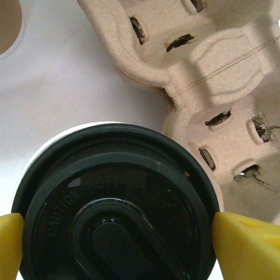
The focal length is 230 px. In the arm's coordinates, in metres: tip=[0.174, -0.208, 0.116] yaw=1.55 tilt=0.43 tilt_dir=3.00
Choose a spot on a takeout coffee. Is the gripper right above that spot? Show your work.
Takeout coffee: pixel (114, 204)
Where the gripper would land: (118, 224)
Gap right in the picture ≈ -0.001 m
Gap up in the picture ≈ 0.012 m
Picture right, in the arm's axes = (cos(yaw), sin(yaw)) = (cos(1.55), sin(1.55)) = (0.021, 1.000)
Picture up, in the arm's axes = (-sin(yaw), cos(yaw)) = (-1.000, 0.021)
Move = gap right × picture right + gap up × picture up = -0.001 × (0.021, 1.000) + 0.012 × (-1.000, 0.021) = (-0.012, -0.001) m
Target = tip + move = (0.174, -0.208) + (-0.012, -0.001) = (0.162, -0.209) m
Distance to move = √((-0.012)² + (-0.001)²) = 0.012 m
Lined up (within 0.02 m)? 0.012 < 0.02, so yes
